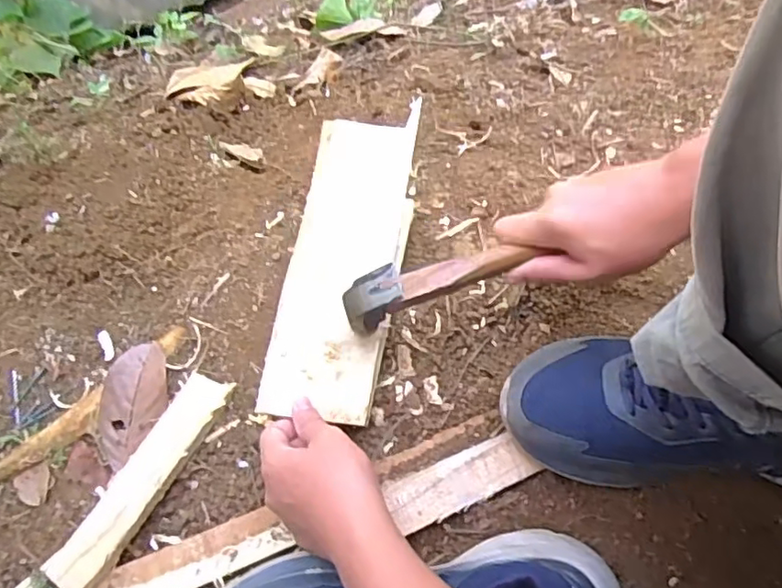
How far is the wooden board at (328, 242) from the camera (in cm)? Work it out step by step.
Edge pixels: (417, 97), (347, 425)
Physical size ~ 28.8 cm
Size in pixels = sqrt((417 - 347)**2 + (425 - 97)**2) = 335 px
Focal length ~ 610 px
Distance from the camera = focal length * physical size / size in pixels = 610 * 28.8 / 335 = 52.4 cm
